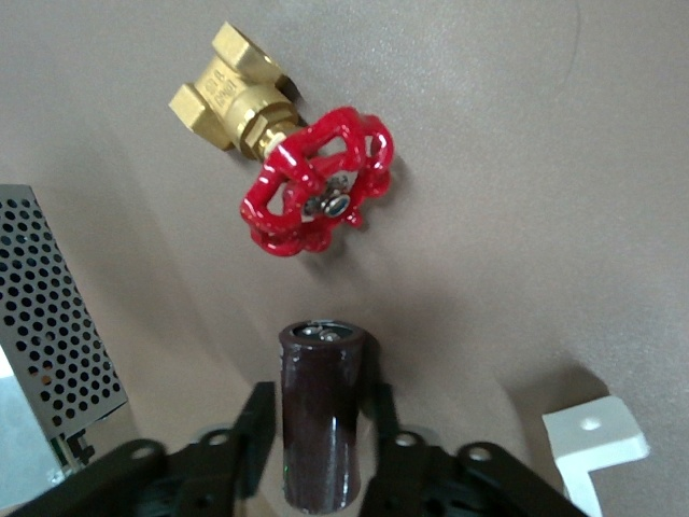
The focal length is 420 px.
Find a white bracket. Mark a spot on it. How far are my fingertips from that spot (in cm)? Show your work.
Where the fingertips would meet: at (321, 420), depth ≈ 16.4 cm
White bracket: at (592, 436), depth ≈ 12.5 cm
Forward = object depth − fingertip depth = 12.5 − 16.4 = -3.9 cm
Right of the fingertips ≈ 8.4 cm
Down from the fingertips ≈ -1.0 cm
Distance = √(forward² + right² + down²) = √((-3.9)² + 8.4² + (-1.0)²) = 9.3 cm
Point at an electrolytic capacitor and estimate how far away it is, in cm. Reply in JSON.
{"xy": [322, 420], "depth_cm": 13.5}
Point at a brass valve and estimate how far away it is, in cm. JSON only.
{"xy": [312, 194], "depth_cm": 11.0}
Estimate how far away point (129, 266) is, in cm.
17.7
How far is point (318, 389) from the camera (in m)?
0.134
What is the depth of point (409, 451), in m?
0.112
